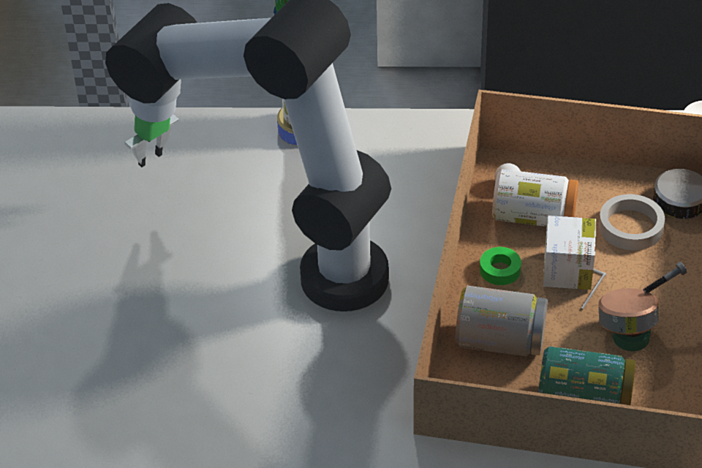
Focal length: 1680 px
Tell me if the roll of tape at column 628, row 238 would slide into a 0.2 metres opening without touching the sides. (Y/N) Y.
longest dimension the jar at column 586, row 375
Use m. Approximately 0.12 metres.
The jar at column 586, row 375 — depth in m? About 2.28 metres from the camera.
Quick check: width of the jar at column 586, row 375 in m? I'd estimate 0.07 metres.
